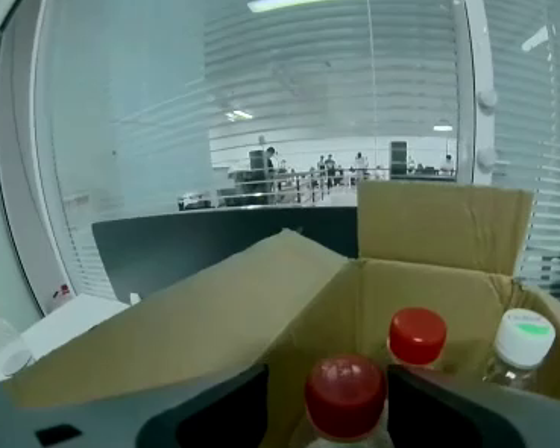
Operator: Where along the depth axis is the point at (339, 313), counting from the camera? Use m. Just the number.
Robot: 0.214
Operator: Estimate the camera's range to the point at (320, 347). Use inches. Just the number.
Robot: 7.1
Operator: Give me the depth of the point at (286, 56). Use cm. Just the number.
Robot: 37.6
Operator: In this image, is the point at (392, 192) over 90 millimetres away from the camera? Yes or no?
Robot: Yes.
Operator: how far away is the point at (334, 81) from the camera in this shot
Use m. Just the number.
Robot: 0.359
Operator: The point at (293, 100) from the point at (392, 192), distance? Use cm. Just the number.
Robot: 28.0
